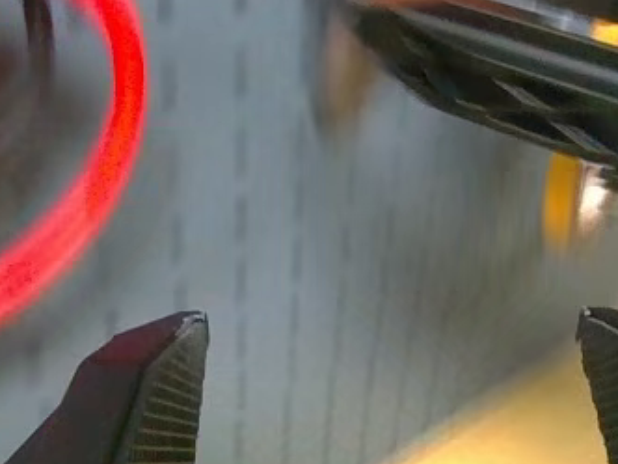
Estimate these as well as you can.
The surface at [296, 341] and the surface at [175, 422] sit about nineteen centimetres from each other.
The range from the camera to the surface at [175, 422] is nine centimetres.
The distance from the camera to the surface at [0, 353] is twenty-one centimetres.
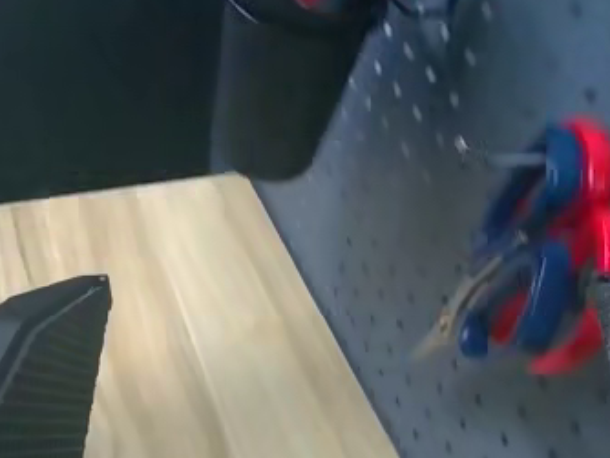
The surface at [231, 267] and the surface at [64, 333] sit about forty-eight centimetres from each other.
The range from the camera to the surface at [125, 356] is forty-eight centimetres.
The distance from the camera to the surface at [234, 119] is thirty-seven centimetres.
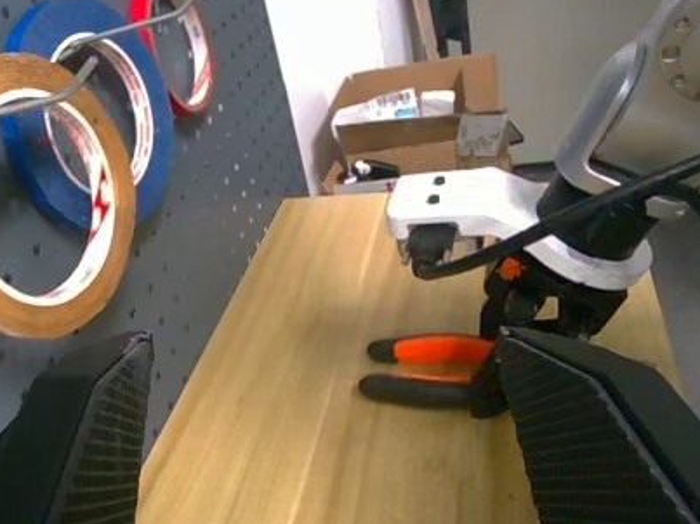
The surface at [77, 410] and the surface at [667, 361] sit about thirty-nine centimetres from each other.
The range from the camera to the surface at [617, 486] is seven centimetres.
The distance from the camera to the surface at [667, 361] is forty centimetres.
